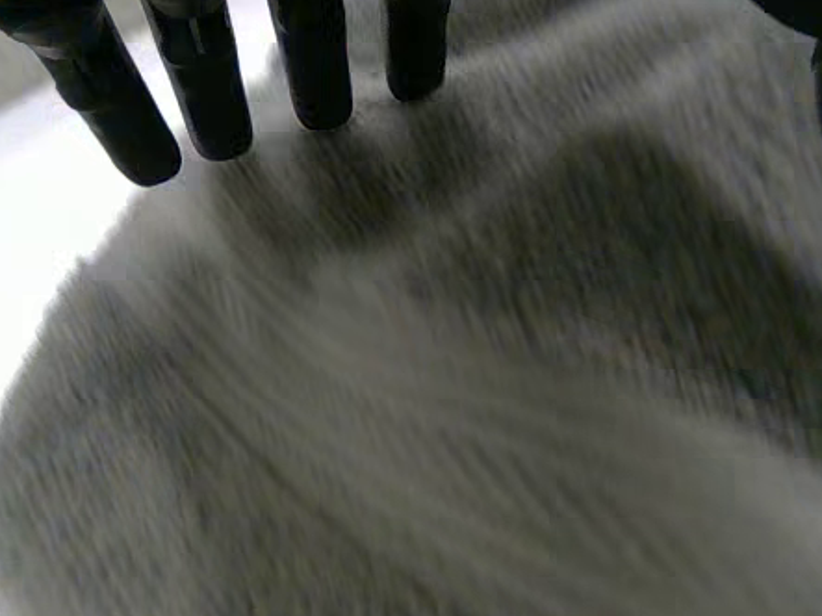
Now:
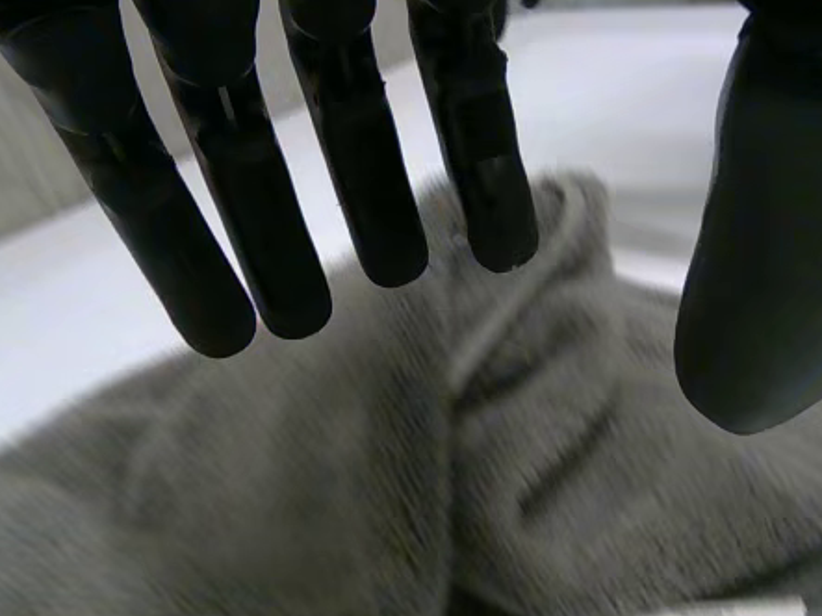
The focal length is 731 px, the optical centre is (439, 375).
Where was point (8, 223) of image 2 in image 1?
[24, 81]
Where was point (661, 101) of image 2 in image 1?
out of view
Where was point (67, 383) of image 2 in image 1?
[121, 208]
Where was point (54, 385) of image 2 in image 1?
[106, 212]
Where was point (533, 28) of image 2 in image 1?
out of view
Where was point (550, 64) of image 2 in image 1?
out of view
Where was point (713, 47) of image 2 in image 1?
out of view
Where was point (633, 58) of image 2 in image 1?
out of view
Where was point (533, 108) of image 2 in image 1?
out of view
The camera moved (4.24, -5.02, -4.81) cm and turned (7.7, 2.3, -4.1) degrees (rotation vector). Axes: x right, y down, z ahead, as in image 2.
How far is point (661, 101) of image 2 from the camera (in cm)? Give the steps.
In image 1: out of view, so can't triangulate
Depth by eye ≈ 57.0 cm
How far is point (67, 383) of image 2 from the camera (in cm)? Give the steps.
In image 1: (121, 208)
Lens distortion: small
Corrected for the turn = (121, 208) rotated by (-7.7, -2.3, 4.1) degrees = (103, 284)
Shift in y = 284 − 383 = -99 px
Pixels from centre = 284 − 375 = -91 px
Depth = (focal length × move down − pixels from centre × move ahead) ÷ shift = (731 × (-5.02) − (-91) × (-4.81)) ÷ (-99) = (-3669.62 − 437.71) ÷ (-99) = -4107.33 ÷ (-99) = 41.5 cm
